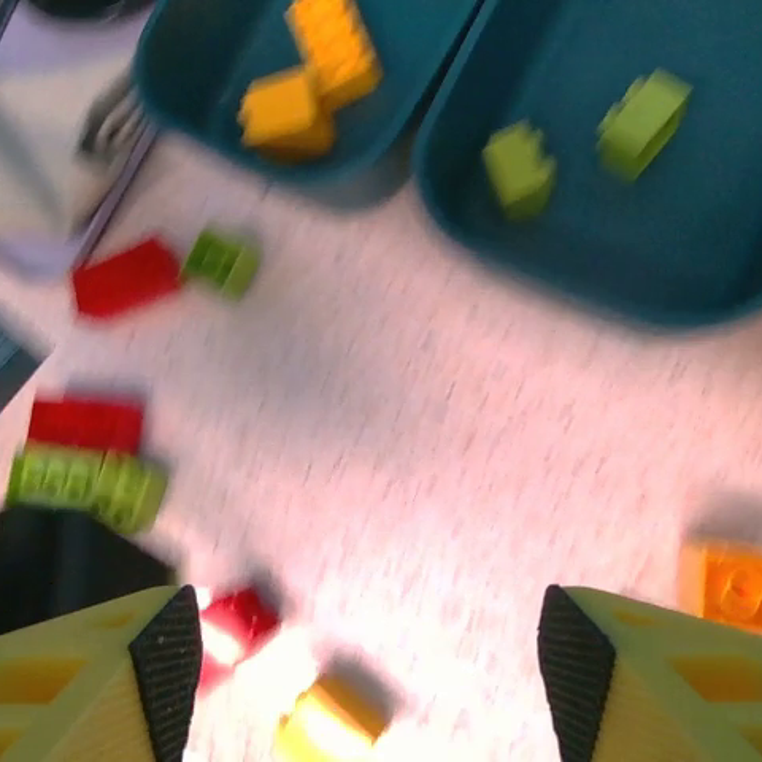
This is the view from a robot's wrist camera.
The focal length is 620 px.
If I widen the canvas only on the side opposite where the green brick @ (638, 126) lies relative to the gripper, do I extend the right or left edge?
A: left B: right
A: left
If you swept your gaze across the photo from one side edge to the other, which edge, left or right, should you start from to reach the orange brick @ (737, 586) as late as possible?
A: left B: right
A: left
